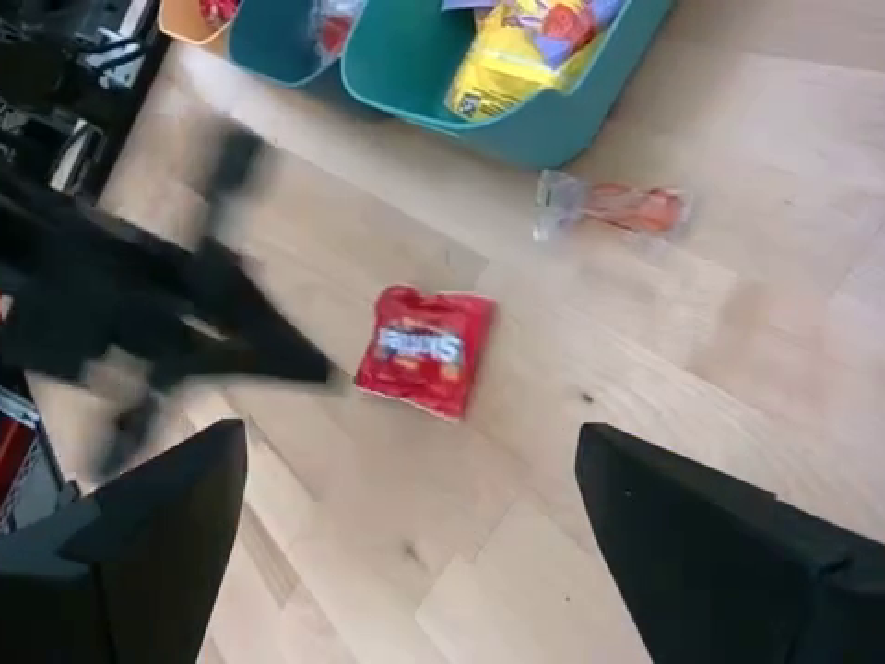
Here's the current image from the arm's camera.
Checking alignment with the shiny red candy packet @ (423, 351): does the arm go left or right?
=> Looks like right.
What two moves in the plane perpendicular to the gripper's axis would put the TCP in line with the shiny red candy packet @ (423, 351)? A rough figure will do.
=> Move the gripper 0.03 meters right and 0.08 meters down.
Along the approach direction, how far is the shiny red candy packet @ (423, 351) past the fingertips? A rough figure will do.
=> That'd be 0.23 meters.
